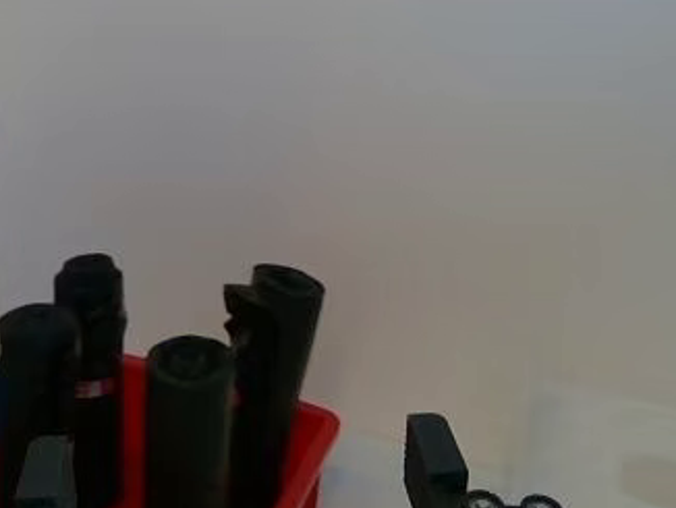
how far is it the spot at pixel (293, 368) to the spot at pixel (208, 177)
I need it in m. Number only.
0.193
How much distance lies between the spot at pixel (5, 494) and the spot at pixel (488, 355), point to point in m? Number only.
0.328
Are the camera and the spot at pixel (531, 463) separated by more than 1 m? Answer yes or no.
No
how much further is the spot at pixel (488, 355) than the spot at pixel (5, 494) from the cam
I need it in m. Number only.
0.186
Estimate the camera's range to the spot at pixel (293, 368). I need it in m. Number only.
0.461
